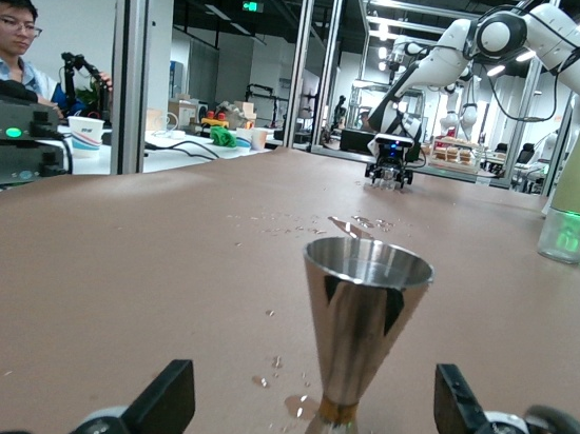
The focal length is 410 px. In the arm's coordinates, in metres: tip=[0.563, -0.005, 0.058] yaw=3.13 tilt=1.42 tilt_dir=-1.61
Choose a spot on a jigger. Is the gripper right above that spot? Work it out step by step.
Jigger: at (364, 309)
Where the gripper would land: (315, 383)
Error right in the picture ≈ 0.012 m
Error up in the picture ≈ -0.018 m (as if seen from straight overhead; perspective puts the point's pixel above the landing spot)
Picture right, in the arm's axes = (cos(yaw), sin(yaw)) = (cos(3.13), sin(3.13)) = (-1.000, 0.012)
Picture up, in the arm's axes = (-sin(yaw), cos(yaw)) = (-0.012, -1.000)
Move = error right * picture right + error up * picture up = 0.012 * (-1.000, 0.012) + (-0.018) * (-0.012, -1.000) = (-0.012, 0.018) m
New position = tip + move = (0.563, -0.005) + (-0.012, 0.018) = (0.551, 0.013) m
Length of the move = sqrt((-0.012)^2 + 0.018^2) = 0.022 m
Lined up (within 0.02 m)? 0.022 >= 0.02, so no
